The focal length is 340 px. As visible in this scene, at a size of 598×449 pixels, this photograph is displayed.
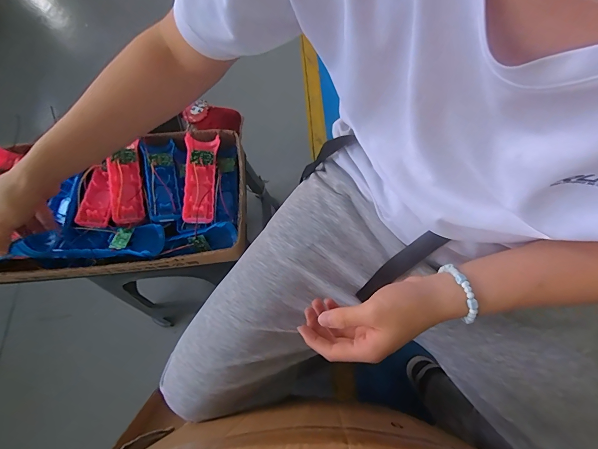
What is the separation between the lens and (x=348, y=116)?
0.340 meters

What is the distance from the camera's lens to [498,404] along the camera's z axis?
0.417 metres

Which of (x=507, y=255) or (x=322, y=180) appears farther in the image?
(x=322, y=180)

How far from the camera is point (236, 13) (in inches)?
10.62

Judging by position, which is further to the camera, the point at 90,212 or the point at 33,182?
the point at 90,212

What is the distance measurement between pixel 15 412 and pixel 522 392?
138.3 centimetres

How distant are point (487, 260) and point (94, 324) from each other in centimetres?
127.3

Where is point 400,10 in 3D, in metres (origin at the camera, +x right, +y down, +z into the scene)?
(0.062, -0.129, 0.204)

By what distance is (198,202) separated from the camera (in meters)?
0.520

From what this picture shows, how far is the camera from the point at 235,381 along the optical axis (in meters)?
0.430

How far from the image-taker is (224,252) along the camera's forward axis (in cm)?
50.0

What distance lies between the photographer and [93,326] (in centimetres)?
120.9

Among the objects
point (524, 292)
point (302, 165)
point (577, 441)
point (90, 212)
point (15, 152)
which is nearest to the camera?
point (524, 292)

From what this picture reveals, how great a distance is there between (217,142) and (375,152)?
1.011 feet

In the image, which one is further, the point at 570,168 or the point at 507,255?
the point at 507,255

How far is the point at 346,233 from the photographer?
0.440 meters

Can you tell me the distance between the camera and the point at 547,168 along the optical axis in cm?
23.1

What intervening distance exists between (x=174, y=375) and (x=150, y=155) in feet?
1.098

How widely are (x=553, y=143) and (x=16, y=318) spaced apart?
139.6 cm

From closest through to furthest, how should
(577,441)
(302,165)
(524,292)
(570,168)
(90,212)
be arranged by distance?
(570,168), (524,292), (577,441), (90,212), (302,165)

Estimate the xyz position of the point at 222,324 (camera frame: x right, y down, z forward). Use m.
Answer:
(-0.094, 0.125, 0.438)

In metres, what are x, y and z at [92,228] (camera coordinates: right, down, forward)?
(-0.294, 0.006, 0.517)

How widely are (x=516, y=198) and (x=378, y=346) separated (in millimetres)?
174
